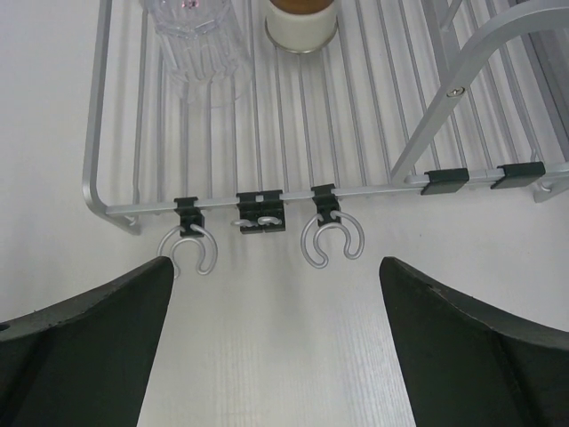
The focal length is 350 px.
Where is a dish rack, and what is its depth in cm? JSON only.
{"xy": [420, 101], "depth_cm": 38.6}
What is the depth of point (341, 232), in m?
0.349
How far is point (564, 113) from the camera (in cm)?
37.2
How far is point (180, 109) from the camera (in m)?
0.397
